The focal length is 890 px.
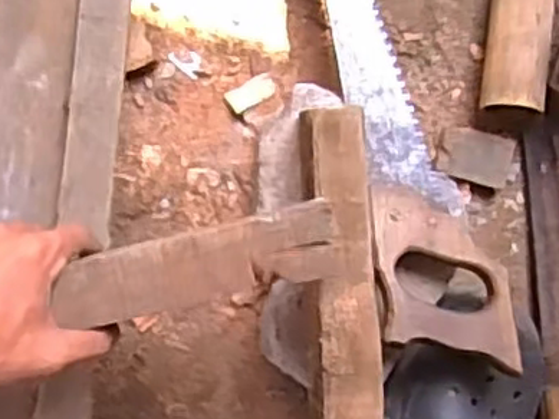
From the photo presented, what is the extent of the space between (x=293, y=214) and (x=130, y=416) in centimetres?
27.1

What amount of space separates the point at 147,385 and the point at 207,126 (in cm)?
20.9

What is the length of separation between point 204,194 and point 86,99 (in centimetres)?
12.7

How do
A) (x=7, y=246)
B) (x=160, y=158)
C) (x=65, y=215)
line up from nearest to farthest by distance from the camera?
(x=7, y=246) → (x=65, y=215) → (x=160, y=158)

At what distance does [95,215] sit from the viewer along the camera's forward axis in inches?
24.80

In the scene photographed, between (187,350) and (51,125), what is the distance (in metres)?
0.205

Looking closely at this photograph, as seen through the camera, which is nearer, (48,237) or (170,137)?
(48,237)

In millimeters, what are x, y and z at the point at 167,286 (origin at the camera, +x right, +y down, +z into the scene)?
(-65, 44, 510)

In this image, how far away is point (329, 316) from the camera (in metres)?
0.589

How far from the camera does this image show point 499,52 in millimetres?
700

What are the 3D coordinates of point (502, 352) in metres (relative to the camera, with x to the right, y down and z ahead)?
(0.152, 0.097, 0.621)

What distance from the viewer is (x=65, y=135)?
64.2 cm

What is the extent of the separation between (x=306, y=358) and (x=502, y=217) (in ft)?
0.716

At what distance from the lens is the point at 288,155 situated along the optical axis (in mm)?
642

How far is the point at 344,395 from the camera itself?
58.7 centimetres

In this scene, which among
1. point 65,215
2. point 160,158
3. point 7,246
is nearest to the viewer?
point 7,246

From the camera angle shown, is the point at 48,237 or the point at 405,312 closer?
the point at 48,237

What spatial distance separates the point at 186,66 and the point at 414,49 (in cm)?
19.1

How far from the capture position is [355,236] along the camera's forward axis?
1.930 ft

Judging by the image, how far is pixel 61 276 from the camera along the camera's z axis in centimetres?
51.0

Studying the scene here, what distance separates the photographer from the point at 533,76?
68.9 centimetres

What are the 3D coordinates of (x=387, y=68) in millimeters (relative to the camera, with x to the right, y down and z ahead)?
(81, -107, 668)

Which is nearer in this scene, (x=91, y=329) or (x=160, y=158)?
(x=91, y=329)
